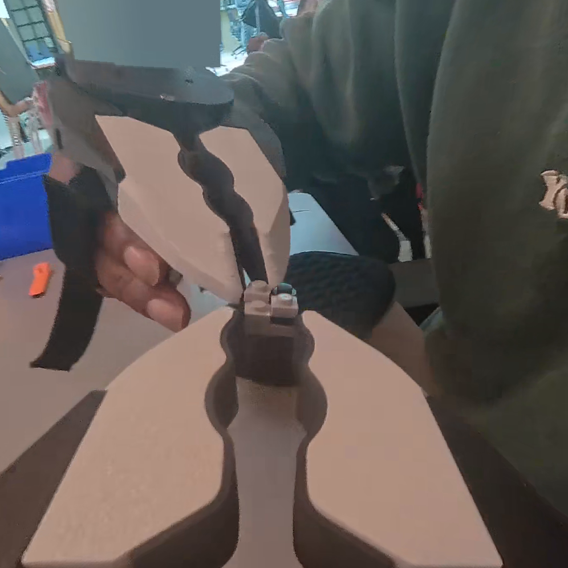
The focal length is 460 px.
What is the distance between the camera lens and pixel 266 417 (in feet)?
1.01

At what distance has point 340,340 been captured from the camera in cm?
11.1

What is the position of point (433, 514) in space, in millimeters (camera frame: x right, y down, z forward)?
(23, 36, 66)

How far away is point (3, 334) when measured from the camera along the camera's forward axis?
46.3 centimetres

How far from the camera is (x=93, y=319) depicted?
0.819 ft

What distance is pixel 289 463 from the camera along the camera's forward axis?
27.1 cm

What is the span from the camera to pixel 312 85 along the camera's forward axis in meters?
0.42

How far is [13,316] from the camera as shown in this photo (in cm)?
49.4

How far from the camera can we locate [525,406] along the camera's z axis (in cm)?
21.8

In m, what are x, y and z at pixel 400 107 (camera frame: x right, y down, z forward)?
(0.091, -0.134, 0.391)

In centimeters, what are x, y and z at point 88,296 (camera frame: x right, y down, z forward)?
(-10.5, 0.9, 24.2)

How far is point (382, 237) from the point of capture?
1.24 metres
